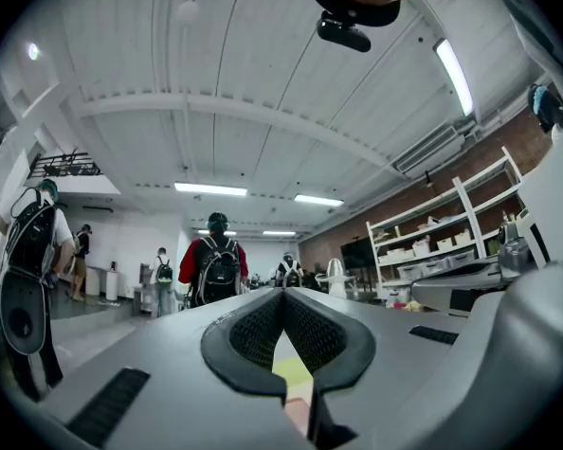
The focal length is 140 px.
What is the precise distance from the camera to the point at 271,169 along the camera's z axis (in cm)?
248.9

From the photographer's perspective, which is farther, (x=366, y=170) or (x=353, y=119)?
(x=366, y=170)

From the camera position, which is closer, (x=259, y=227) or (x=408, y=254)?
(x=408, y=254)

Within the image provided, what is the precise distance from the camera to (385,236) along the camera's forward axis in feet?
8.900

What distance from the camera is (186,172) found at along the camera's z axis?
2283mm

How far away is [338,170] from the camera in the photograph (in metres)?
2.601

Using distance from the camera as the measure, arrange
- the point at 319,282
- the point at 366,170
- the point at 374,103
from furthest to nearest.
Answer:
the point at 319,282, the point at 366,170, the point at 374,103

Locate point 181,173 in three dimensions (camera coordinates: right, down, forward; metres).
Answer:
(-1.893, -0.956, 2.286)

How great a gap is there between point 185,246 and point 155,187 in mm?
2096

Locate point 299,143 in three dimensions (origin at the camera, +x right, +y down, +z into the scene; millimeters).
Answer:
(268, -1236, 1974)

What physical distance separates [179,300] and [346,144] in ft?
14.826

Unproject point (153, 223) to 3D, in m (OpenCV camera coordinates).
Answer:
(-3.637, -0.019, 3.257)

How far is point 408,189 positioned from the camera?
2.720 metres

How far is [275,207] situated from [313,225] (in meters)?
2.342

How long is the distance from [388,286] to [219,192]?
3.867 m

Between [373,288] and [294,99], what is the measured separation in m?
4.219

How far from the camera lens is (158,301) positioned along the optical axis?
2284mm

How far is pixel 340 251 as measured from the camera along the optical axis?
14.860 ft

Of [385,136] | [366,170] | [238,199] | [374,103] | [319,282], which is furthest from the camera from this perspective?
[319,282]

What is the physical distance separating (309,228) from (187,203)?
4.446 metres

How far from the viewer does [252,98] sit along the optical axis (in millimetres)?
1266

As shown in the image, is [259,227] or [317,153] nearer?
[317,153]

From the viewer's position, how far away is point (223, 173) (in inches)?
97.44
